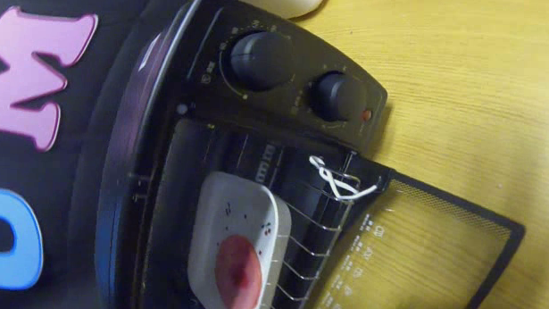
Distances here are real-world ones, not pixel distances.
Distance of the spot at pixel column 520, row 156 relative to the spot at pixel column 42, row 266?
~915 mm
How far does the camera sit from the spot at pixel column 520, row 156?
It's 155 mm away.
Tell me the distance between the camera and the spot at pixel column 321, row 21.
I'd say 379 mm.
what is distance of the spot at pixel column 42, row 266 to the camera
The spot at pixel column 42, row 266 sits about 522 mm away.
